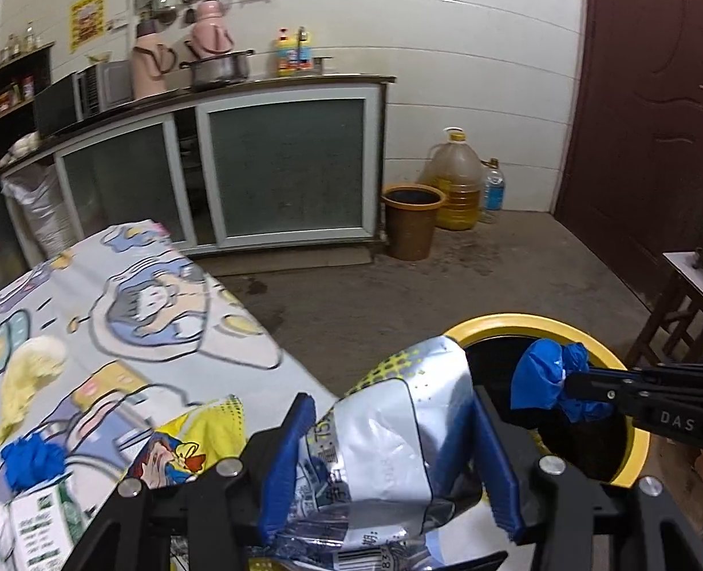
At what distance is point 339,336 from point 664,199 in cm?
145.4

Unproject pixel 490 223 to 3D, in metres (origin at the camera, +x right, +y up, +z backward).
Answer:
(0.746, 0.347, -1.782)

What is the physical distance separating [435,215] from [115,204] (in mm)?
1342

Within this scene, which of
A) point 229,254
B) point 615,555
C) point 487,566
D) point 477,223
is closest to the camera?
point 615,555

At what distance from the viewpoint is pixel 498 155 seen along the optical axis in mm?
1733

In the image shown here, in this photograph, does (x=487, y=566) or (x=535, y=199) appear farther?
(x=535, y=199)

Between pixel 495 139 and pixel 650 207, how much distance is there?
2.939 ft

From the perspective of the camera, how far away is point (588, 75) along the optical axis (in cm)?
133.9

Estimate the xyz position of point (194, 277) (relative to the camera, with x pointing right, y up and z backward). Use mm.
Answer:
(-215, 13, -446)

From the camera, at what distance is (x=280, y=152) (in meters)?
1.144

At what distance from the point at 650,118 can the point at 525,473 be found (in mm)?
1748

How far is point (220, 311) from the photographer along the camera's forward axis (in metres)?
0.383

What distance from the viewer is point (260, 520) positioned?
60 millimetres

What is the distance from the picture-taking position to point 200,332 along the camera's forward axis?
1.110 ft

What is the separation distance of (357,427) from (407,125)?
5.834 ft

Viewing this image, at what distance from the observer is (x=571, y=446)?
14.54 inches

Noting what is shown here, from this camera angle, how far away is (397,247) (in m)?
1.449

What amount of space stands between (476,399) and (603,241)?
6.135ft

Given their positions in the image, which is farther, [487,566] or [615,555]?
[487,566]

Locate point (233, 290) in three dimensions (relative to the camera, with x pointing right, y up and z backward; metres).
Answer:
(-0.463, -0.014, -1.331)

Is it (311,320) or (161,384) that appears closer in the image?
(161,384)

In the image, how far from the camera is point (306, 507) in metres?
0.085

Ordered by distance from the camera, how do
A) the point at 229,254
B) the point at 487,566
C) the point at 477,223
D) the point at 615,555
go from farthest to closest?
the point at 477,223
the point at 229,254
the point at 487,566
the point at 615,555
